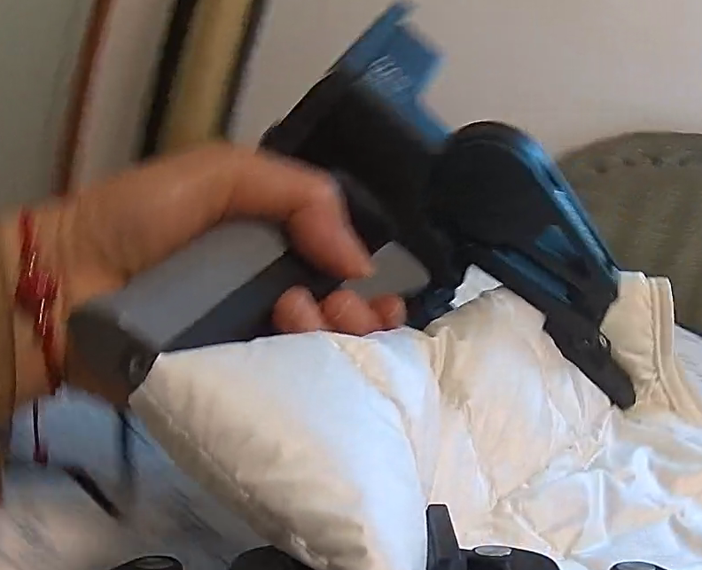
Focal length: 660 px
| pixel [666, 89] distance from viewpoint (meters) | 1.009 |
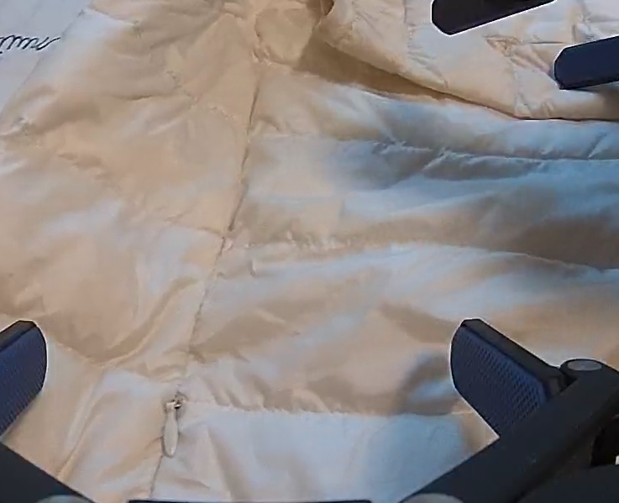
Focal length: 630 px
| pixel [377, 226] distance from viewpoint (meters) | 0.213 |
